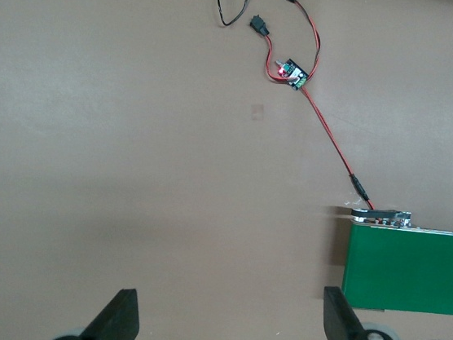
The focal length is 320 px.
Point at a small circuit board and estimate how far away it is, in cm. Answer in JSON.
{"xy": [288, 69], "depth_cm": 57.7}
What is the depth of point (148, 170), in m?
0.587
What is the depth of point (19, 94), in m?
0.561
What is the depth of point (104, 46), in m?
0.562
